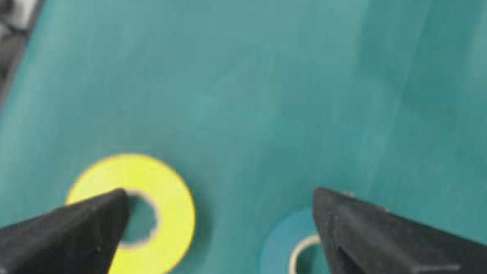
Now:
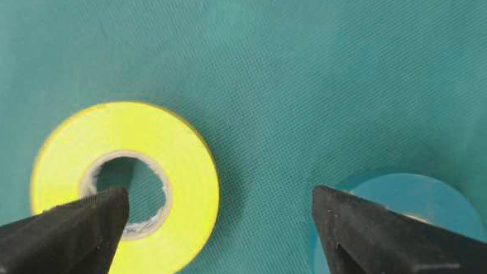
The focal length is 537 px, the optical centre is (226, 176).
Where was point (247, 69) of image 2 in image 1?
[216, 137]
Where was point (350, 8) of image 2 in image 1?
[284, 99]
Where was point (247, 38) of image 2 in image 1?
[216, 117]
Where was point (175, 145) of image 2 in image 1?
[165, 184]
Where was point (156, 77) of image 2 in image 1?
[154, 142]
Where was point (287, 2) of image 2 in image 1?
[242, 94]
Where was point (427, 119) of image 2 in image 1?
[340, 173]
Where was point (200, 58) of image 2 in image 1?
[184, 130]
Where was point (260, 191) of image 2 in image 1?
[225, 222]
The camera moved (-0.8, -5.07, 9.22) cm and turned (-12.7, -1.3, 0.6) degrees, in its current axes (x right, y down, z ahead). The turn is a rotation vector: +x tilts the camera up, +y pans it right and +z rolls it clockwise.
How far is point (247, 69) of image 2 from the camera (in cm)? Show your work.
Match in image 1: (216, 137)
Lens distortion: small
Corrected for the turn = (216, 137) rotated by (12.7, 1.3, -0.6) degrees = (227, 13)
Parallax in y = 13 - 69 = -56 px
Pixels from centre = 13 - 176 = -163 px
Depth = (focal length · move down - pixels from centre · move ahead) / parallax = (537 · (-5.07) - (-163) · 9.22) / (-56) = (-2722.59 - (-1502.86)) / (-56) = -1219.73 / (-56) = 21.8 cm
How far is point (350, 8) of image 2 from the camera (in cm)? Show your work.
Match in image 1: (284, 99)
Lens distortion: small
Corrected for the turn = (284, 99) rotated by (12.7, 1.3, -0.6) degrees = (299, -30)
Parallax in x = 299 - 350 = -51 px
Pixels from centre = 299 - 226 = 73 px
Depth = (focal length · move right - pixels from centre · move ahead) / parallax = (537 · (-0.8) - 73 · 9.22) / (-51) = (-429.6 - 673.06) / (-51) = -1102.66 / (-51) = 21.6 cm
